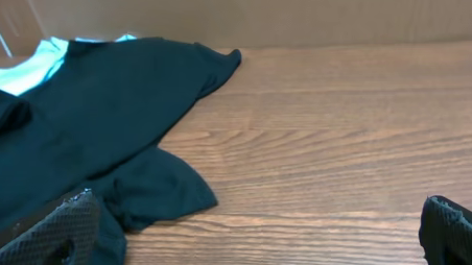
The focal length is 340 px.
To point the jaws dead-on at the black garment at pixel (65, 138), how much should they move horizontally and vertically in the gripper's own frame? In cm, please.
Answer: The alignment correction needed for the black garment at pixel (65, 138) in the gripper's own frame is 20.9 centimetres to the left and 13.2 centimetres down.
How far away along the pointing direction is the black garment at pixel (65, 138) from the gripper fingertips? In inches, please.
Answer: The black garment at pixel (65, 138) is 8.9 inches ahead.
